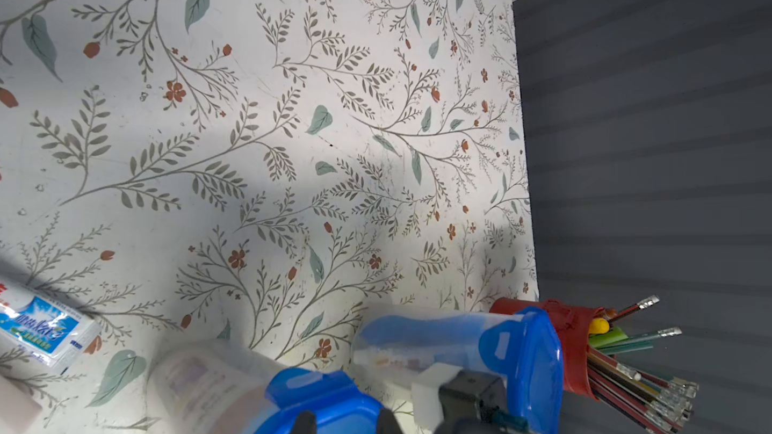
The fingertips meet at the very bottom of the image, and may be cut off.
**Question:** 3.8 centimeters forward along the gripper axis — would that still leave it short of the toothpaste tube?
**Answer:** yep

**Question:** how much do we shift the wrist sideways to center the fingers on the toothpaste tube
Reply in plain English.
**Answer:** The horizontal offset in the image from the tool tip to the toothpaste tube is 15.4 centimeters left.

